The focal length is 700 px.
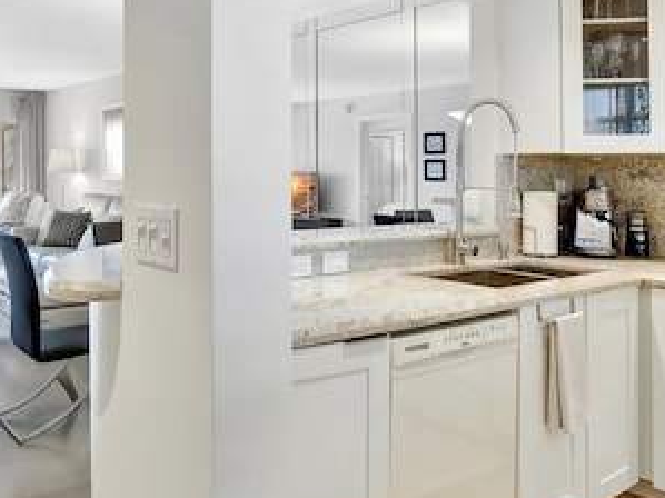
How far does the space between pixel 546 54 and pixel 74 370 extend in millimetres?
3137

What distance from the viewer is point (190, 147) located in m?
1.37

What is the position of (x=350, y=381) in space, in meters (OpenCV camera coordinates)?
(0.03, 0.33, 1.83)

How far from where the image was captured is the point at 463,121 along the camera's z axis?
3.03 m

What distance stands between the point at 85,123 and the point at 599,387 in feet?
23.1

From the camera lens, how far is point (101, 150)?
7977 mm

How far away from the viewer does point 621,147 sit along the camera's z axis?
3295 mm

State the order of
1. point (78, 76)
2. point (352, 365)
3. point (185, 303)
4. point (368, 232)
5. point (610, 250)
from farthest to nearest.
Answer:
1. point (78, 76)
2. point (610, 250)
3. point (368, 232)
4. point (352, 365)
5. point (185, 303)

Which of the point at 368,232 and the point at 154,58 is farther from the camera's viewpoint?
the point at 368,232

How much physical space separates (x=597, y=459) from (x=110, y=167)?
6.39 metres

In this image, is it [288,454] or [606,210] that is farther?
[606,210]

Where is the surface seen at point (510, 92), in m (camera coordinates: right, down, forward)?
(0.77, -0.71, 3.34)

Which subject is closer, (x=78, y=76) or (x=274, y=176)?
(x=274, y=176)

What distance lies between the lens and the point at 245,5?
1.36 meters

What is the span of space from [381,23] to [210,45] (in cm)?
258

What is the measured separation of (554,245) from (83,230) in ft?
15.5

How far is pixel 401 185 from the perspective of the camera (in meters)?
3.69

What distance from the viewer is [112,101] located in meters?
7.70

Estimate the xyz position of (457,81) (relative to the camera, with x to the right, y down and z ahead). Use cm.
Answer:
(58, -83, 358)

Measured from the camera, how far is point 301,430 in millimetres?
1721

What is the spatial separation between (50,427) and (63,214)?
3.99 m

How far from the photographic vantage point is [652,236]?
361cm

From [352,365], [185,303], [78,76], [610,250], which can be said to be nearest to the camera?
[185,303]
